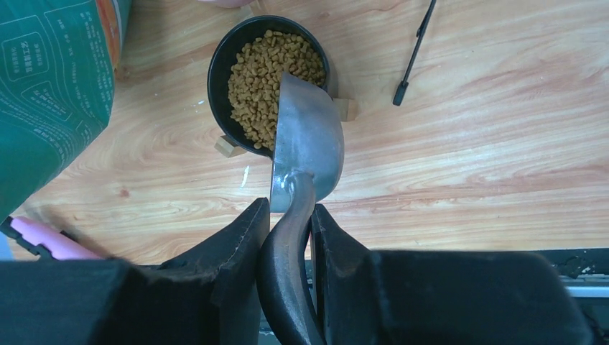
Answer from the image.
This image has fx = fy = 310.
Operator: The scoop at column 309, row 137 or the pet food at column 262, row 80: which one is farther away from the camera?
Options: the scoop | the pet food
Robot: the pet food
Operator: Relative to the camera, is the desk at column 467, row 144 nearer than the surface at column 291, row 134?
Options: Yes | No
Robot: No
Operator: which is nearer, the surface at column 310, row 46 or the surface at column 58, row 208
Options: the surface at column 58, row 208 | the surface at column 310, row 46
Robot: the surface at column 310, row 46
